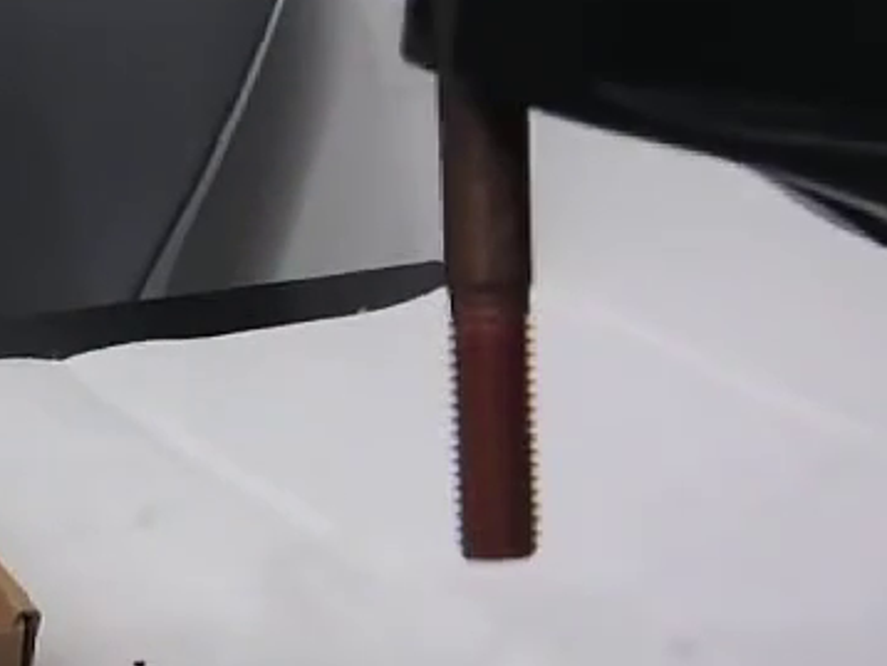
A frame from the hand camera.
(1) What's the z-distance of the coppery bolt from the camera? Roughly is fine.
Solution: The camera is 13 centimeters from the coppery bolt.
(2) What length does the coppery bolt have? Roughly is fine.
Solution: Somewhere around 5 centimeters.
